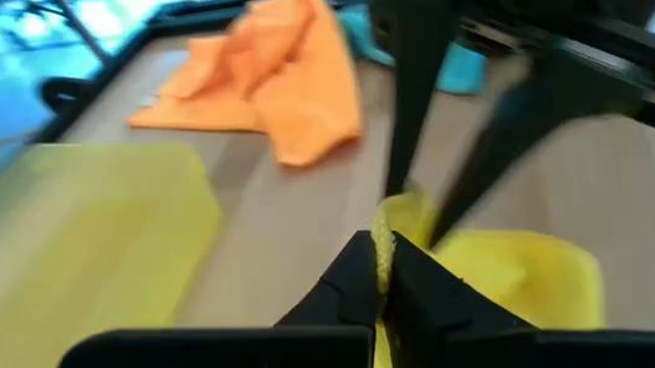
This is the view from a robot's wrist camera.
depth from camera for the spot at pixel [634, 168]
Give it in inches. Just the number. 10.4
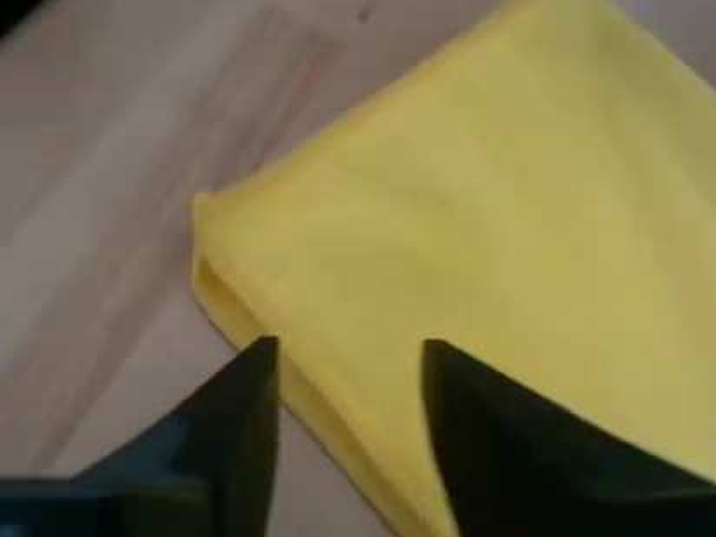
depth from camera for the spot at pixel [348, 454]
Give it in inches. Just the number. 5.7
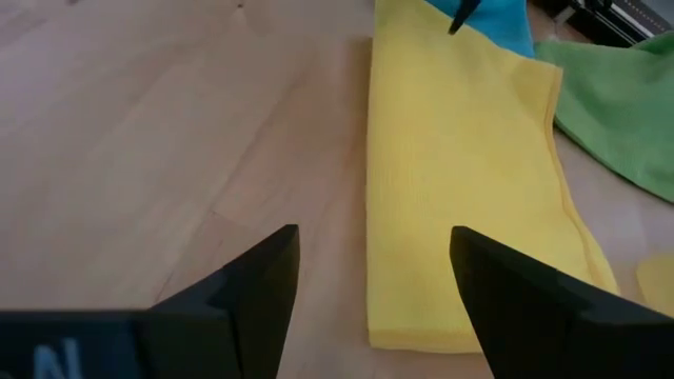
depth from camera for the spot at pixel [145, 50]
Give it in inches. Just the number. 5.7
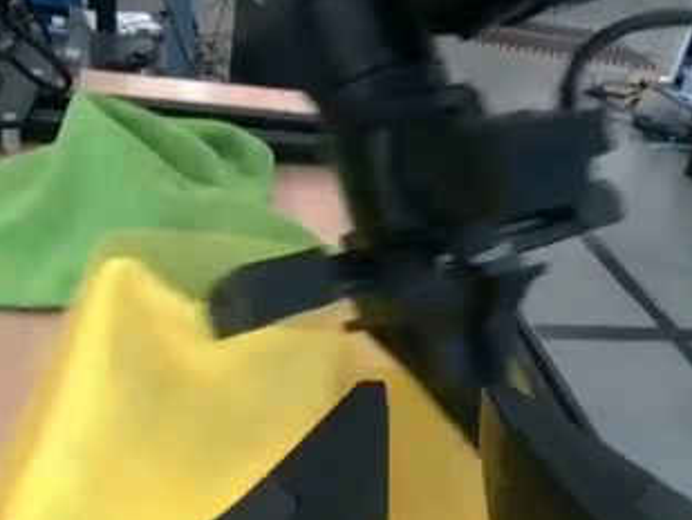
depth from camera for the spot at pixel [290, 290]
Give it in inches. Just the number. 9.8
